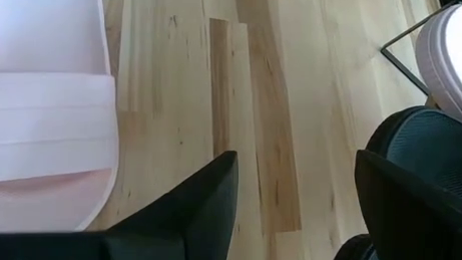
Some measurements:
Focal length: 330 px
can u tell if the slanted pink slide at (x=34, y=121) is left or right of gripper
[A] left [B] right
[A] left
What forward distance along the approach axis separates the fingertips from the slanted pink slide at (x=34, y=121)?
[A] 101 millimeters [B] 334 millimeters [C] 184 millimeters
[A] 101 millimeters
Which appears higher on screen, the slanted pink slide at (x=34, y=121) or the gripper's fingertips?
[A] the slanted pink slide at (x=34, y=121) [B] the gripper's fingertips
[A] the slanted pink slide at (x=34, y=121)
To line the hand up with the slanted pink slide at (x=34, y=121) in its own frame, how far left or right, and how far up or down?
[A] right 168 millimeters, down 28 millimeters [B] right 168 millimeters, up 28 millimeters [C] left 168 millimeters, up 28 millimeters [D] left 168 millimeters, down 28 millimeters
[D] left 168 millimeters, down 28 millimeters
